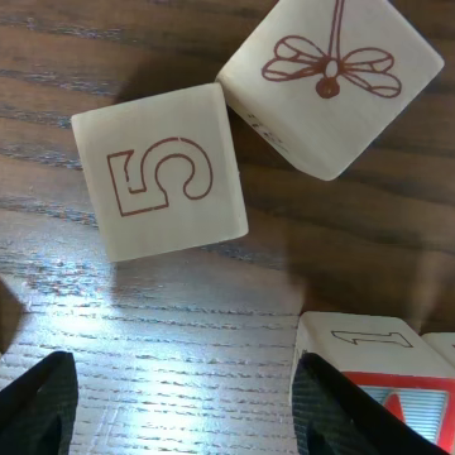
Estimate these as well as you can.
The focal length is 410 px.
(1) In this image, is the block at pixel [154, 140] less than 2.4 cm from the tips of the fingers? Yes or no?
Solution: No.
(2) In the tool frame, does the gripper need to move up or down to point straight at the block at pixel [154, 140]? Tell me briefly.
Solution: You'd move up.
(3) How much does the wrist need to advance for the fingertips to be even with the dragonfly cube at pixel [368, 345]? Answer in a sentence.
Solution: Depth-wise, along the approach, the dragonfly cube at pixel [368, 345] lies in front of the fingers by 0.7 cm.
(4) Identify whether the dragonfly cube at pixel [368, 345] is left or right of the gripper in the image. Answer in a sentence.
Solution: Relative to the gripper, the dragonfly cube at pixel [368, 345] is on the right.
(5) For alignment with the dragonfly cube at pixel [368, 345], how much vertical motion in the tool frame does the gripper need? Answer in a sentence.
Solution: In the end effector frame, the vertical misalignment between the approach axis and the dragonfly cube at pixel [368, 345] is 0.2 cm up.
